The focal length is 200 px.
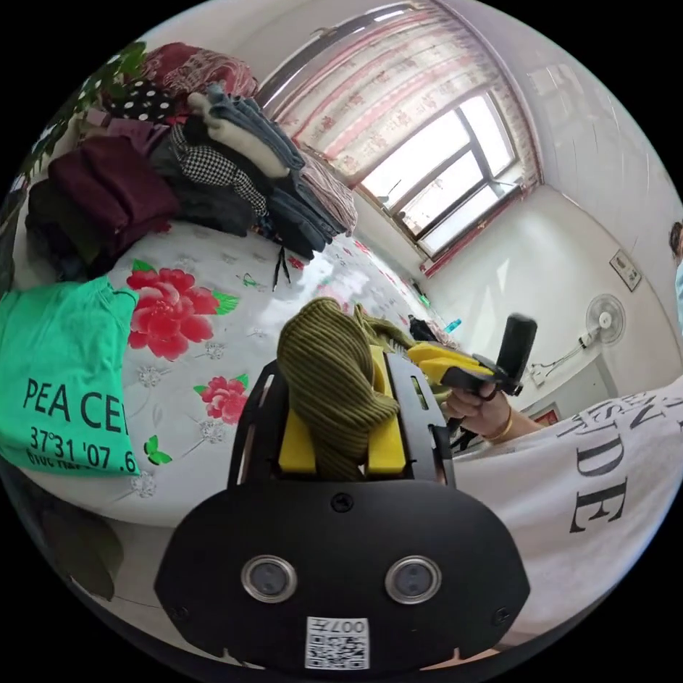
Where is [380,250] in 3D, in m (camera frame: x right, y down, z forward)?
(0.486, -1.140, 2.386)

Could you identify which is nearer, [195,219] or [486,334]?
[195,219]

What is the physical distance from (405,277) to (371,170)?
1.604 meters

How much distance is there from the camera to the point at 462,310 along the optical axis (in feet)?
8.256

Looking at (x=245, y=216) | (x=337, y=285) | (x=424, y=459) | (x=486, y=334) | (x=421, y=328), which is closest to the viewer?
(x=424, y=459)

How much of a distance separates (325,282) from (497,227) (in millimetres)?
3048

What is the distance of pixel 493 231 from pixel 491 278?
0.778 meters

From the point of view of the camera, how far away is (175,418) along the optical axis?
0.222 metres

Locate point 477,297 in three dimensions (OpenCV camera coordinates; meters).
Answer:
(1.856, -0.612, 2.371)

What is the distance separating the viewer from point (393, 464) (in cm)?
6.0

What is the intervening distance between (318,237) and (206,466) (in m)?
0.840

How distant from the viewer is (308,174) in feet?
1.916

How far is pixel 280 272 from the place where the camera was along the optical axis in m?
0.647

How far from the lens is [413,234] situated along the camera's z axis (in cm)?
265.0

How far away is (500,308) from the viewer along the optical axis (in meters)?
2.118

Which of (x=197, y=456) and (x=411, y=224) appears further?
(x=411, y=224)

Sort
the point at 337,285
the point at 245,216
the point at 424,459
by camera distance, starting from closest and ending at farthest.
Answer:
the point at 424,459
the point at 245,216
the point at 337,285

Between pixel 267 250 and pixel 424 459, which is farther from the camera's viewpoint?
pixel 267 250

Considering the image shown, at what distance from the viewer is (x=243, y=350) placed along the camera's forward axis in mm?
384

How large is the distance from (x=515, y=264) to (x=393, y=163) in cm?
202.2

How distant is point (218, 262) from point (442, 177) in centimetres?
296.6

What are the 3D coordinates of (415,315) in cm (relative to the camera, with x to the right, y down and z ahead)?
(64.9, -23.3, 171.2)

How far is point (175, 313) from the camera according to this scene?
311 mm
